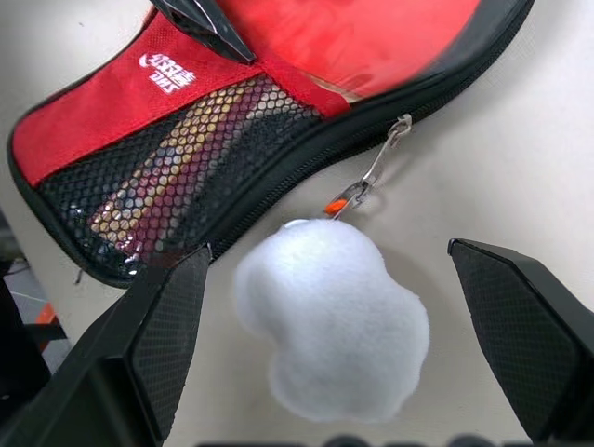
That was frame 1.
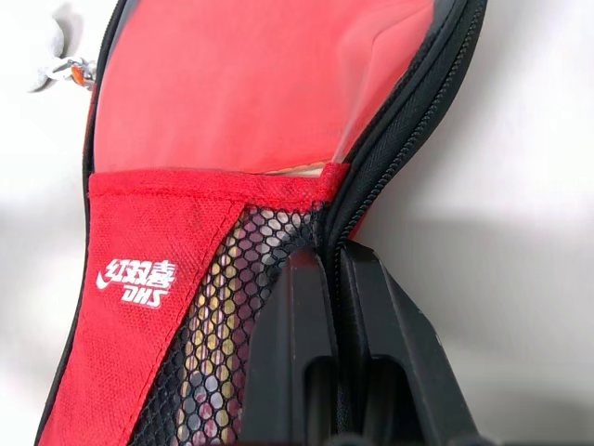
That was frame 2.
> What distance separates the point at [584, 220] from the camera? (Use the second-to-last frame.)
It's 5.4 in away.
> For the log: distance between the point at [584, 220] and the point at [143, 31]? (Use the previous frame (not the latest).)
Approximately 8.2 in.
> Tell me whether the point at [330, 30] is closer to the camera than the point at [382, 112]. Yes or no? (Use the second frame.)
no
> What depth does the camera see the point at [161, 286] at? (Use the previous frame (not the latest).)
About 2.8 in.
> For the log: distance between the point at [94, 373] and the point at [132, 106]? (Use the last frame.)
I'd say 4.2 in.
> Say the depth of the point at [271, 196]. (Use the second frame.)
The camera is 4.0 in from the point at [271, 196].
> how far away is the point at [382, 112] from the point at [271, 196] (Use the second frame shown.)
Somewhere around 1.4 in.
